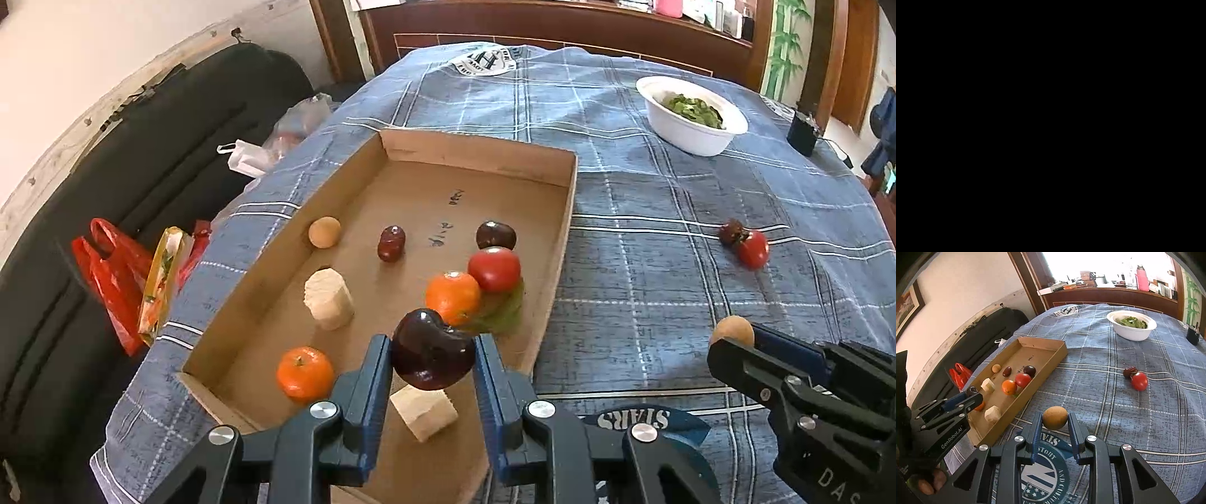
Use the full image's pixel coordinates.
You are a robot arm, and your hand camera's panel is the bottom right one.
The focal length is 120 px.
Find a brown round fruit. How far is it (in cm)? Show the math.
Location: (1055, 417)
Edges: (1042, 418), (1067, 418)
Span in the image = 1067 − 1042 = 25 px
True span ≈ 2.5 cm
Distance from the camera = focal length × true span ÷ span in the image = 120 × 2.5 ÷ 25 = 12.0 cm
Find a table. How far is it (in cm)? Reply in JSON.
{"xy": [1138, 417], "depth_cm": 15.0}
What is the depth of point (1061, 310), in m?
0.49
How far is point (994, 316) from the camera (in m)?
1.00
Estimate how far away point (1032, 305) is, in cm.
121.2
